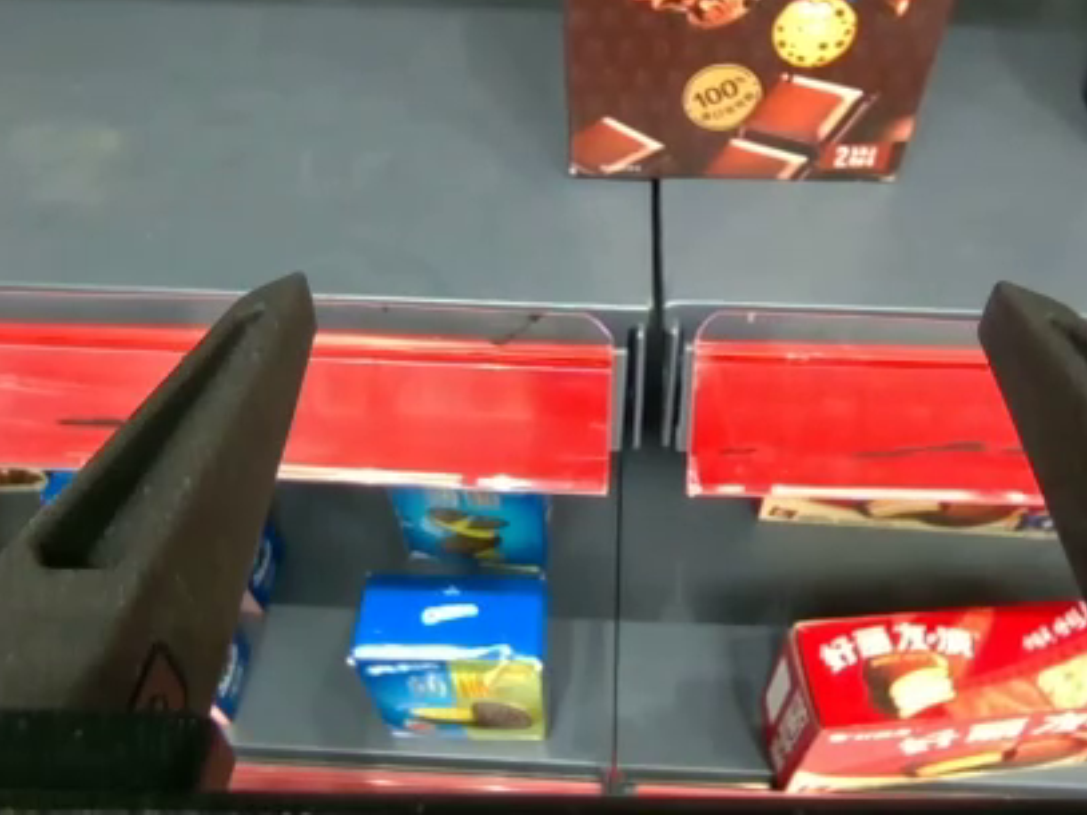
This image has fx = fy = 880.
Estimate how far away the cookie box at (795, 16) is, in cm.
21.3
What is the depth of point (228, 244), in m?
0.234
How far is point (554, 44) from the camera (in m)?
0.293
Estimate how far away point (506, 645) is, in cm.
46.8
